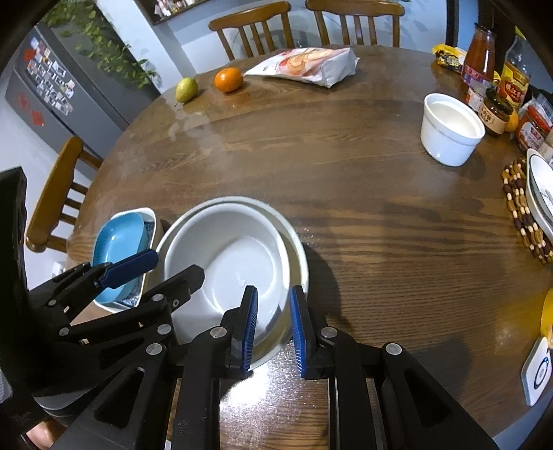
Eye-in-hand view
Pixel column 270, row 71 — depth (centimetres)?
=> 33.6 centimetres
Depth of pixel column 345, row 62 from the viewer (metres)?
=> 0.263 metres
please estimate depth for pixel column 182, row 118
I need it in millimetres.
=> 388 millimetres
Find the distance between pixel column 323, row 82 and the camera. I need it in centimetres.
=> 28.2 centimetres
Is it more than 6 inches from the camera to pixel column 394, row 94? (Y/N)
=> Y
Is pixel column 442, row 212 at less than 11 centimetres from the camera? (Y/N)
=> N
